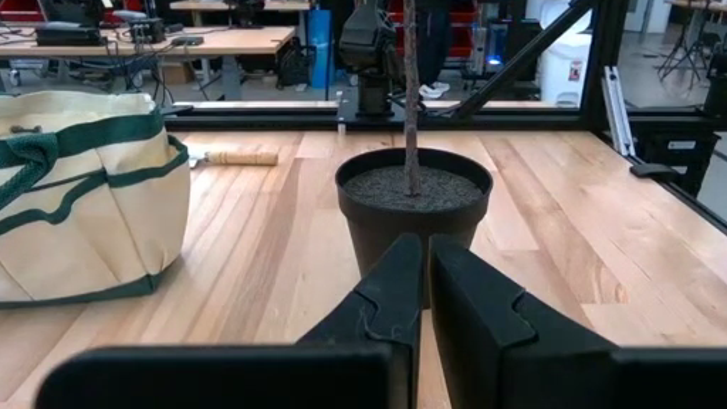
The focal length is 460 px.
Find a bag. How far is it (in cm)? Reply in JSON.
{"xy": [60, 179], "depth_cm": 31.7}
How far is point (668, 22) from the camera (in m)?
4.67
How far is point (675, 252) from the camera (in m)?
0.44
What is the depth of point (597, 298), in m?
0.38
